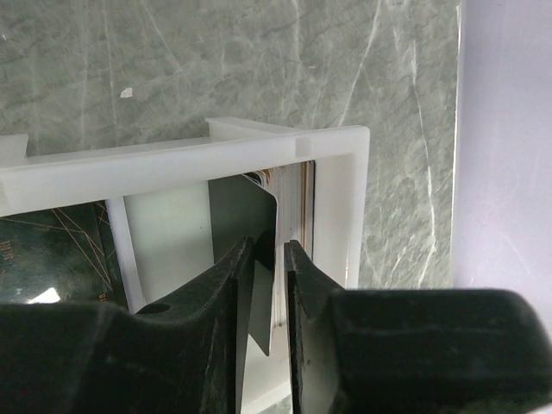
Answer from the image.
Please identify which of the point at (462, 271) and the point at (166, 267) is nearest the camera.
The point at (166, 267)
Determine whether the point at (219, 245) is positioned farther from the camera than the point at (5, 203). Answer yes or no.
Yes
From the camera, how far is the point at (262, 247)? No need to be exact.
147 millimeters
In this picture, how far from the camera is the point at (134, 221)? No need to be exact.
172 millimeters
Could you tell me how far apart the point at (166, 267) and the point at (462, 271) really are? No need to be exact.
407 millimeters
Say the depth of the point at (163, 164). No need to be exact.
99 millimeters
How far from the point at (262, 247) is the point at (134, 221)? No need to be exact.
72 millimeters
